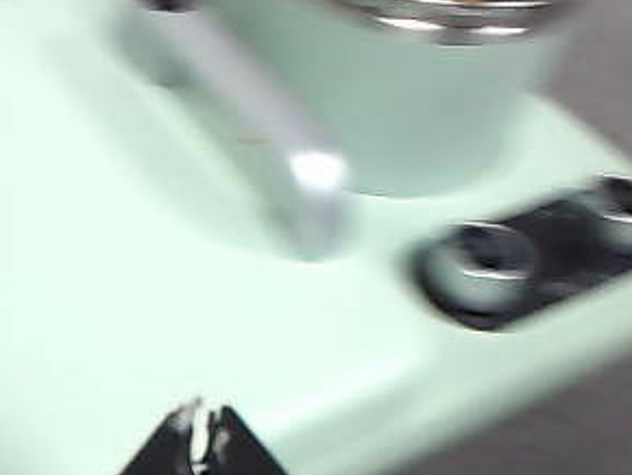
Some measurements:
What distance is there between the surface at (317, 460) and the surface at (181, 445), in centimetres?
21.8

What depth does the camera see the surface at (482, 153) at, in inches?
17.4

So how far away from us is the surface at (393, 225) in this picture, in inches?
16.6

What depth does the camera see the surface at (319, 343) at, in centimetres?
32.1

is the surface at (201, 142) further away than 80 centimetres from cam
no

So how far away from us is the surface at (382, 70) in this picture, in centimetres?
39.0

